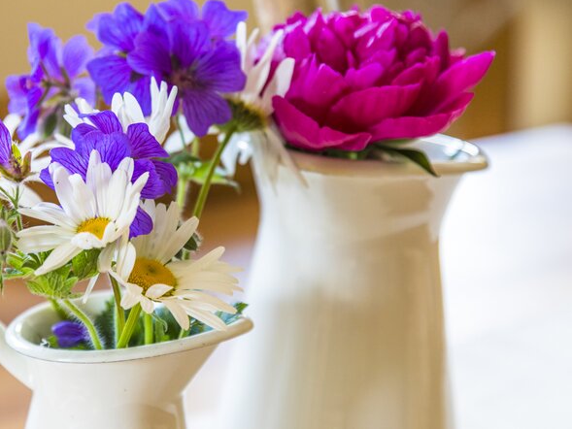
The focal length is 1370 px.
### 2000 mm — is the spot at (568,349) closer than that to the camera?
[A] Yes
[B] No
A

### How far off is the jug rim near (109,355) from whoever took this picture?
[A] 837 mm
[B] 489 mm
B

### please estimate depth for the purple geranium flower near (144,32)
[A] 269 mm
[B] 520 mm
[C] 1934 mm
[D] 1003 mm
B

### does the pink peony flower near (372,80) exceed 1000 mm in distance from the camera
[A] Yes
[B] No
B

